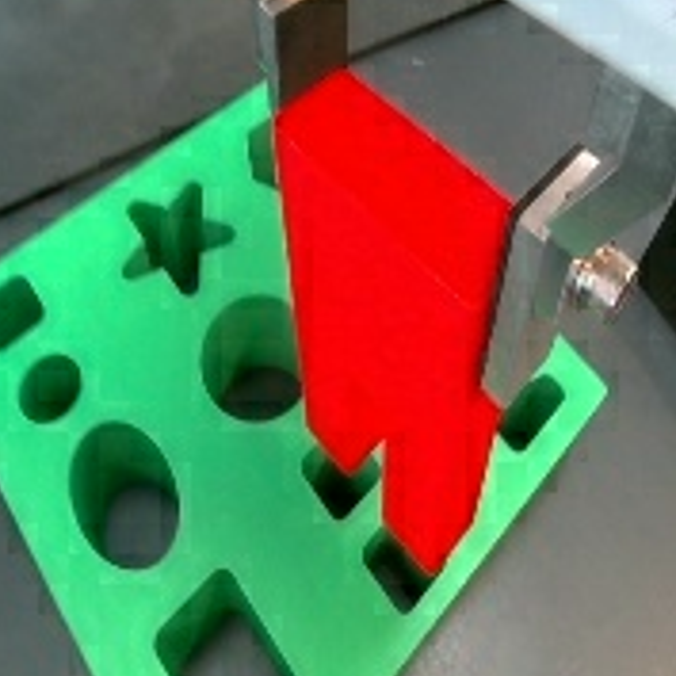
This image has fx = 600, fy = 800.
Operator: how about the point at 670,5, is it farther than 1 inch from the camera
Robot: yes
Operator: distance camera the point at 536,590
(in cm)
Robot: 28.8
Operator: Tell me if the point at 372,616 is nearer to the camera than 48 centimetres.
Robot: yes
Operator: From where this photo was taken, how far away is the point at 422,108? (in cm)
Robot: 43.2
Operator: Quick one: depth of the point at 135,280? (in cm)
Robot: 29.4
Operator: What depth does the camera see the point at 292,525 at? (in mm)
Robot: 246
